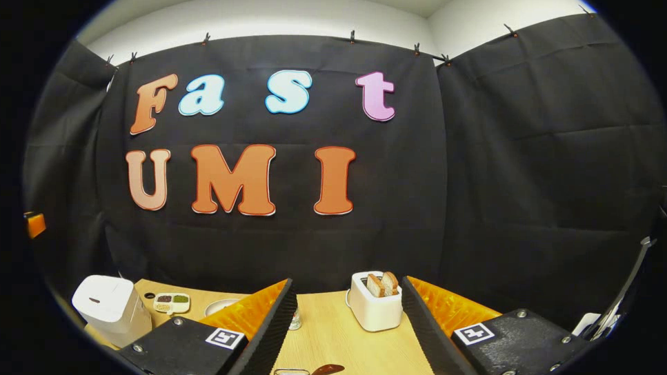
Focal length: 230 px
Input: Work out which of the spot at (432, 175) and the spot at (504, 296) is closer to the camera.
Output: The spot at (504, 296), it seems.
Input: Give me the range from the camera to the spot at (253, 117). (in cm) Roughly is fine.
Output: Maybe 84 centimeters.
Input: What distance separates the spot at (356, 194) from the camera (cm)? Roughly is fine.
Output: About 94 centimeters.
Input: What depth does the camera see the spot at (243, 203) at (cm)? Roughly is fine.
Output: Roughly 85 centimeters from the viewpoint.
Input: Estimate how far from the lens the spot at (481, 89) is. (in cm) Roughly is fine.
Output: It's about 74 centimeters away.
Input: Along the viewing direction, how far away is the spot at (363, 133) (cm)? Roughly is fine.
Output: Around 93 centimeters.
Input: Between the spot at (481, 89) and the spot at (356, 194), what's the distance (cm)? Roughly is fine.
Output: Looks like 81 centimeters.
